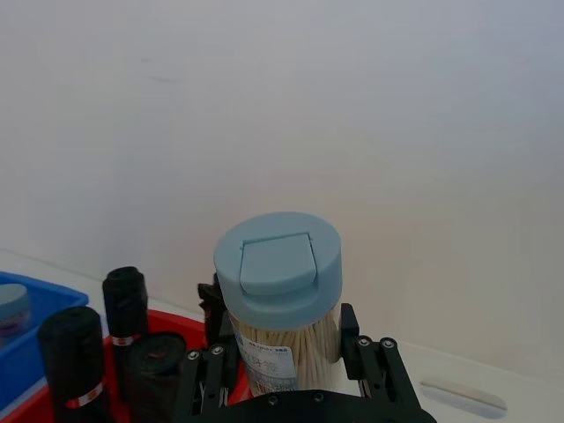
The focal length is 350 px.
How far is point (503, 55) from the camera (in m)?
0.317
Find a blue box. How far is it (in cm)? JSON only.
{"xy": [20, 357], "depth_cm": 38.7}
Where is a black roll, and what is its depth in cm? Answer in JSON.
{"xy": [71, 347], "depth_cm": 27.7}
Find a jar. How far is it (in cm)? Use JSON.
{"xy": [277, 260], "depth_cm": 12.0}
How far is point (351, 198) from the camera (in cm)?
41.5
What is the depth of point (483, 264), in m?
0.380
